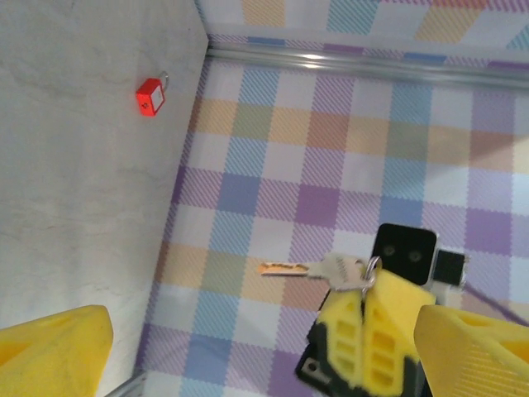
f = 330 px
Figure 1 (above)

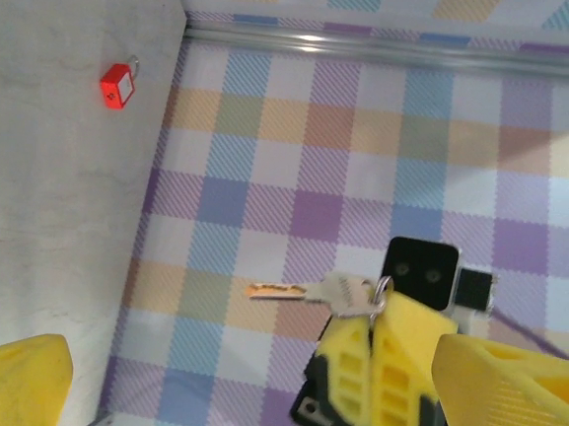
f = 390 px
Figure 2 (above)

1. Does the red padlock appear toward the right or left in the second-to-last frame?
left
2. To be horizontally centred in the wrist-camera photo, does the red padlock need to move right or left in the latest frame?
right
